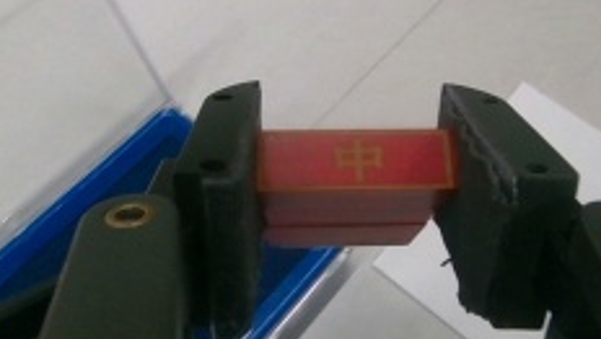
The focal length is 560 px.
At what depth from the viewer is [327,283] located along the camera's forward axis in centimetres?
19.3

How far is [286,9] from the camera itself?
0.253 metres

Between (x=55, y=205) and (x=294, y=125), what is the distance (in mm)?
91

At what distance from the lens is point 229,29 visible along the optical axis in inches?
9.70

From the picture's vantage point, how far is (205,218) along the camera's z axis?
2.92 inches

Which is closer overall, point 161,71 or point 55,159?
point 55,159

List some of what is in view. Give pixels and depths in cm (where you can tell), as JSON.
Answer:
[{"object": "red block", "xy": [353, 182]}, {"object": "blue box", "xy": [283, 285], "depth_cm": 17.8}]

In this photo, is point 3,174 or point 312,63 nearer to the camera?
point 3,174

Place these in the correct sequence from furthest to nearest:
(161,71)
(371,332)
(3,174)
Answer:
(161,71) > (3,174) > (371,332)

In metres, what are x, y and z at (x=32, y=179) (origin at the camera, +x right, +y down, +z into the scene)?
(-0.100, 0.004, 0.211)

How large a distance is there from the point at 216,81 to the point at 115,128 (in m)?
0.044

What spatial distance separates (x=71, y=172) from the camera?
0.213 m

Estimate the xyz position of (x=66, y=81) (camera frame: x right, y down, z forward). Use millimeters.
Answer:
(-96, -36, 232)

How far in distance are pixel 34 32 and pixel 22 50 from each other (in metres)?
0.010

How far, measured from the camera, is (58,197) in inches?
8.16

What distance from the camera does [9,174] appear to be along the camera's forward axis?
0.693 feet

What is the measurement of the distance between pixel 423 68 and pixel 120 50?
12.8cm

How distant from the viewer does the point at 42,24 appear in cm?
24.6
